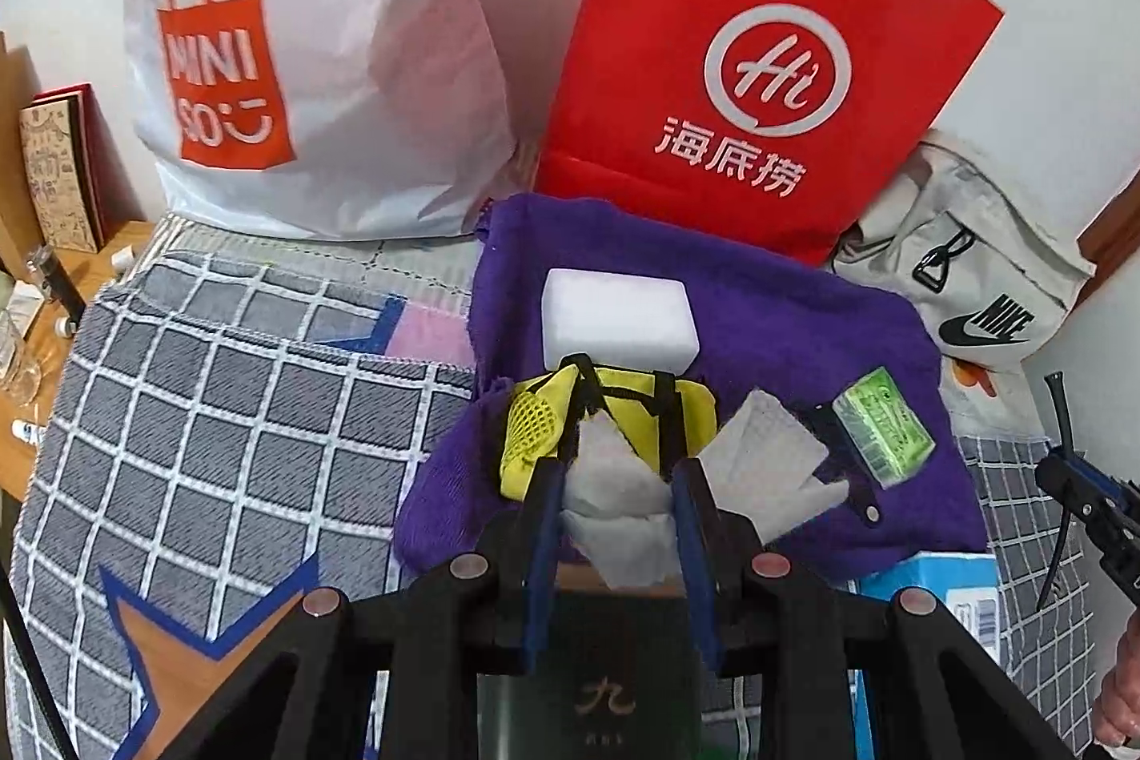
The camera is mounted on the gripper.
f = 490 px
(1) Longest visible extent of the white sponge block?
Solution: 8.2cm.
(2) For the white Miniso bag at (319, 82) and the white sponge block, whose distance to the camera is larger?
Solution: The white sponge block.
(3) Give me the range from the camera to the purple towel.
Solution: 34.2cm.
